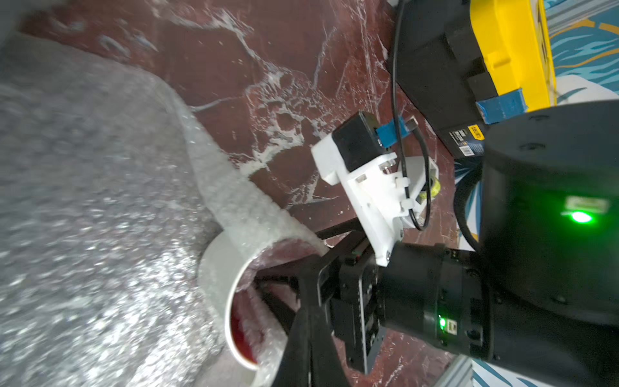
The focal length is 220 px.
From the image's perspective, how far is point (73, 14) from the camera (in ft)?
0.496

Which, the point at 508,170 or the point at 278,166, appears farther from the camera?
the point at 278,166

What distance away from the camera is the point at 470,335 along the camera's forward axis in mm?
114

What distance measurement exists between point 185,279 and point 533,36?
0.479m

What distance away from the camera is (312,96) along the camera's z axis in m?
0.283

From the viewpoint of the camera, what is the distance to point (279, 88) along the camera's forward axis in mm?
252

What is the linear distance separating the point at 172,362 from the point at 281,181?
18.0 centimetres

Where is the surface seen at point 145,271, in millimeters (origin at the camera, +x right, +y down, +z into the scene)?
(-128, 58, 170)

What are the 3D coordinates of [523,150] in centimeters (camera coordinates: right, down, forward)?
(8.2, -1.5, 8.2)

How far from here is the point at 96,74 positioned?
157 mm

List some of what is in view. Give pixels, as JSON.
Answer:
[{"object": "wrap", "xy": [240, 215]}]

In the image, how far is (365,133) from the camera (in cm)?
13.5

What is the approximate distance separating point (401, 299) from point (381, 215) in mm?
51

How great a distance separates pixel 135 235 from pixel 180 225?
0.100ft

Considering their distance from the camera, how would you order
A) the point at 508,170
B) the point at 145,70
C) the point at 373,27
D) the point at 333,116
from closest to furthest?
the point at 508,170, the point at 145,70, the point at 333,116, the point at 373,27

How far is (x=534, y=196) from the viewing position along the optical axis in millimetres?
76

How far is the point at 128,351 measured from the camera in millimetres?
162

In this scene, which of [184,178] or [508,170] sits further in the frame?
[184,178]
